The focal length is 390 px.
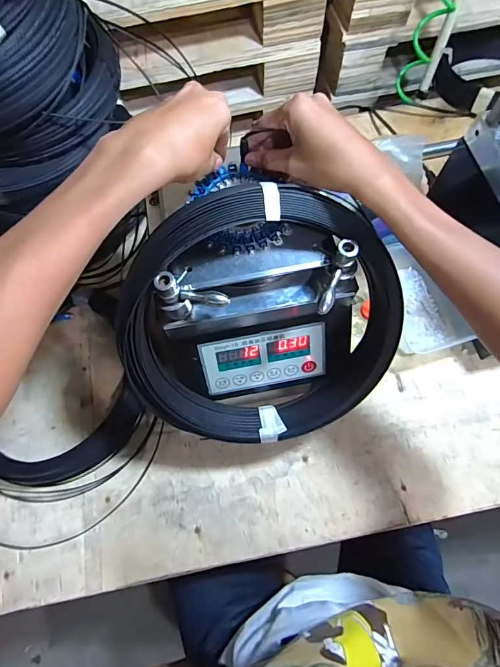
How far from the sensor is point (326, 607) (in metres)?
0.496

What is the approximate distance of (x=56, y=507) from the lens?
57.2 centimetres

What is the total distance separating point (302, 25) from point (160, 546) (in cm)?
93.2

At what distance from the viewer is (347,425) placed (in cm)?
60.4

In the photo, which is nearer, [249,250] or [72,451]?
[249,250]

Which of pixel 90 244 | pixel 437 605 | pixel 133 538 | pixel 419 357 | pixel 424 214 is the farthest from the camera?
pixel 419 357

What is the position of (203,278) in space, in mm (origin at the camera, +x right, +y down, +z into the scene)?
(-47, -55, 381)

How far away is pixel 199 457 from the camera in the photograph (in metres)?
0.589

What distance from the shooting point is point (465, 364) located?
2.051 feet

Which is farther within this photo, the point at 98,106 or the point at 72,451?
the point at 72,451

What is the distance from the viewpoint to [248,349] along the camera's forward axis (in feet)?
1.557

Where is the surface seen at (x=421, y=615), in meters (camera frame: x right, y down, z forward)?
(0.149, 0.245, 0.367)

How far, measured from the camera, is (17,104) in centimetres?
43.5

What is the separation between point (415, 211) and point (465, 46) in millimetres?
861

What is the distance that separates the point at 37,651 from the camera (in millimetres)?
1186

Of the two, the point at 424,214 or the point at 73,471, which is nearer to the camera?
the point at 424,214

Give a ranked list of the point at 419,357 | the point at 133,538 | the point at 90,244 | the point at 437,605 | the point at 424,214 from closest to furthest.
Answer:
the point at 90,244, the point at 424,214, the point at 437,605, the point at 133,538, the point at 419,357

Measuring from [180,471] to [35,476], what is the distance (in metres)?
0.207

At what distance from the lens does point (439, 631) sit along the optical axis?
34.2 centimetres

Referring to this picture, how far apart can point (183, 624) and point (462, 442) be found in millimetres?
493

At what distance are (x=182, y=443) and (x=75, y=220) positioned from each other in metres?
0.428

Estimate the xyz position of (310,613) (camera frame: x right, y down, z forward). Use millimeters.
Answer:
(71, 329, 492)

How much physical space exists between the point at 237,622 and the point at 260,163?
0.610 meters
